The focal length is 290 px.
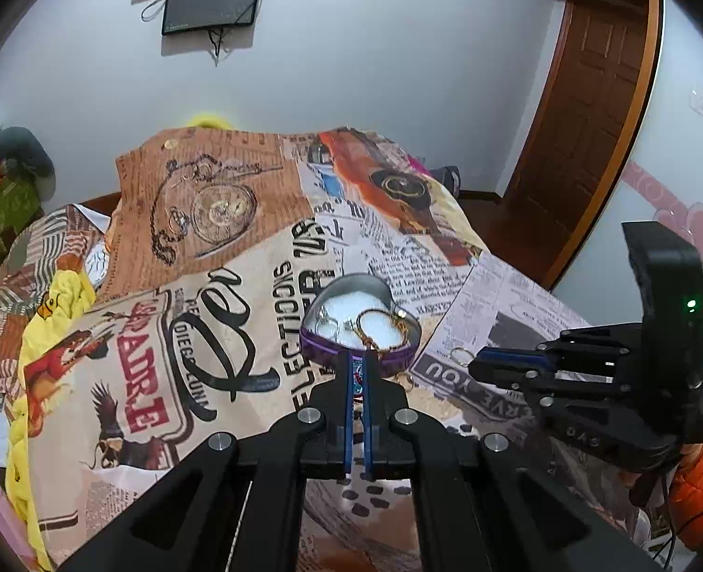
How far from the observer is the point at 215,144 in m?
0.553

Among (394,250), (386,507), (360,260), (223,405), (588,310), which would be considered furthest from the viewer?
(588,310)

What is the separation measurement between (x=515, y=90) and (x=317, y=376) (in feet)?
7.142

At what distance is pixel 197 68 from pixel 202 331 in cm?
126.6

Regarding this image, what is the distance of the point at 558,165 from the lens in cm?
145.0

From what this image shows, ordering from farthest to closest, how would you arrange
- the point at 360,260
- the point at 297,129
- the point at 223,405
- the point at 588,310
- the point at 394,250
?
the point at 297,129 → the point at 588,310 → the point at 394,250 → the point at 360,260 → the point at 223,405

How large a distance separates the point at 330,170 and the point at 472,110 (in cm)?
141.1

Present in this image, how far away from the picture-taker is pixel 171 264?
41.4cm

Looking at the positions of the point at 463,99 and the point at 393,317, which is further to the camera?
the point at 463,99

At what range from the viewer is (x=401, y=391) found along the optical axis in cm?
9.4

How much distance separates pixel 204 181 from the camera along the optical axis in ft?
1.576

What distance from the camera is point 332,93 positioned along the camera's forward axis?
1.179 m

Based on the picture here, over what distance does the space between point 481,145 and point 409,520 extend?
2.118 m

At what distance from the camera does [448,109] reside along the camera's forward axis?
143.0 centimetres

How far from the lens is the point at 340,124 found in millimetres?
1323

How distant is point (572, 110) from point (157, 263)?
223.2 cm

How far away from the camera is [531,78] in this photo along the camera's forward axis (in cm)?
134.9

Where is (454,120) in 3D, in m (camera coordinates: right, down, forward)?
(0.628, -1.028, 1.493)

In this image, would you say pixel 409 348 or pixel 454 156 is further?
pixel 454 156

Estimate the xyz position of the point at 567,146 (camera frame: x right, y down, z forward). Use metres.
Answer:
(1.416, -0.921, 1.336)

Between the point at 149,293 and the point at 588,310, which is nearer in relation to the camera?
the point at 149,293

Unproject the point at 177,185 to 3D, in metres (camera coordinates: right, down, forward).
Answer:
(-0.326, -0.186, 0.443)

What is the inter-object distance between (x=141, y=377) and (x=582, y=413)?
0.310m
